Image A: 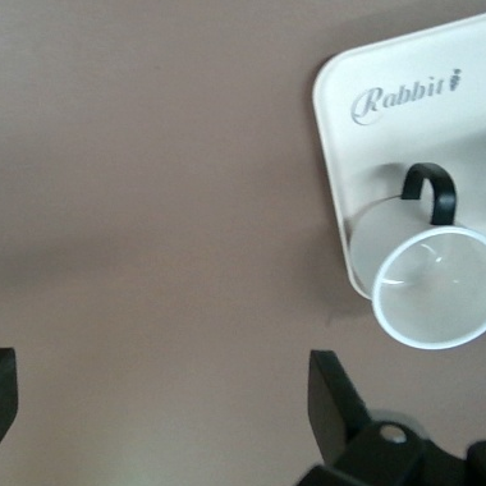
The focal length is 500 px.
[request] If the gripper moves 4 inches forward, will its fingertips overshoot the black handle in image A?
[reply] No.
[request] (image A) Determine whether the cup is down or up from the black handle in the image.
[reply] down
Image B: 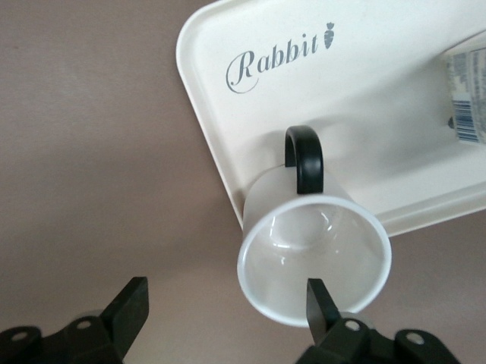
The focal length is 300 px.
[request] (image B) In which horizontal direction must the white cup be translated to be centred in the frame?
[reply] left
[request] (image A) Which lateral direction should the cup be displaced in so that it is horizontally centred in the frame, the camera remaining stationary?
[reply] left
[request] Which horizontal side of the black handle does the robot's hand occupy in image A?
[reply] left
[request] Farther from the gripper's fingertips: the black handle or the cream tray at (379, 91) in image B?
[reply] cream tray
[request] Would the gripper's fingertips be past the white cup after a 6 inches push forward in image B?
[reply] Yes.
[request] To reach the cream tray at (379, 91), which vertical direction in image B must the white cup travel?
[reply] up
